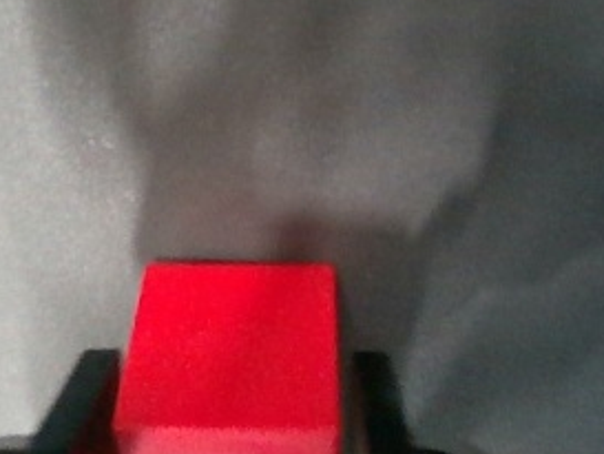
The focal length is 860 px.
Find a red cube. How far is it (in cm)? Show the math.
Position in the image: (228, 393)
Edges: (118, 404), (339, 404)
Size in pixels = 339 - 118 = 221 px
Actual size ~ 3.5 cm
Depth = focal length * actual size / size in pixels = 860 * 3.5 / 221 = 13.6 cm
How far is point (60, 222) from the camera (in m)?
0.159
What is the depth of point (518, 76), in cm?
13.0
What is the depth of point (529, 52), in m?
0.127
